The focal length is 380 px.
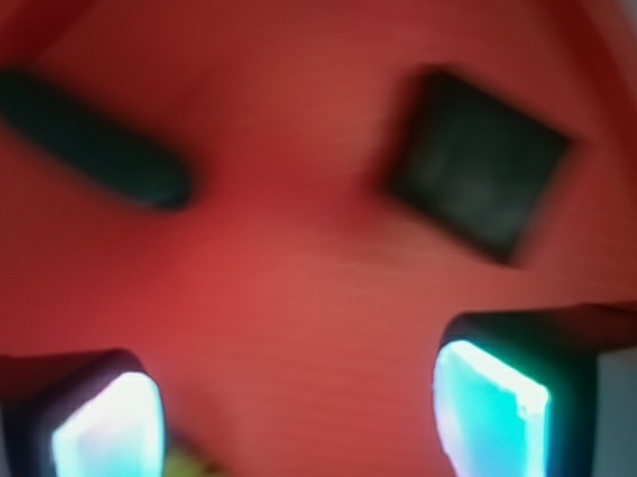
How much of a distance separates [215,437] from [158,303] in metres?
0.06

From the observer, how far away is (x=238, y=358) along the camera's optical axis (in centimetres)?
14.1

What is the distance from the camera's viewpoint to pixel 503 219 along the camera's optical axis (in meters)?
0.11

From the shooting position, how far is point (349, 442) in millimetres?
150

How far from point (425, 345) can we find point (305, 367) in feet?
0.15

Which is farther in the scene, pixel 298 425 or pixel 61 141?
pixel 298 425

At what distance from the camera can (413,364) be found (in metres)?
0.14

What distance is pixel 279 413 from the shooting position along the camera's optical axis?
0.479ft

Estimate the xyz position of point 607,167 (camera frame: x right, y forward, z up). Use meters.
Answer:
(0.101, 0.129, 0.025)

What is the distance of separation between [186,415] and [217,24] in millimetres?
143

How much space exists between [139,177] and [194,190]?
0.02 meters

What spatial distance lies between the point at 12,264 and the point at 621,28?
224 mm

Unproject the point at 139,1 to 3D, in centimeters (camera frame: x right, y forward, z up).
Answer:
(-5.7, 11.3, 7.6)

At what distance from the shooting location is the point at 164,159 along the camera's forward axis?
0.355ft

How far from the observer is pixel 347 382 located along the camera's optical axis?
144mm

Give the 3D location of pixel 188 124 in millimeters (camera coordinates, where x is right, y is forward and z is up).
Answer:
(-43, 122, 38)

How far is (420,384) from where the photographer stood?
14.5cm

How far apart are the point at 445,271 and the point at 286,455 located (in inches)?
3.85

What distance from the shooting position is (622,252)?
0.14 metres
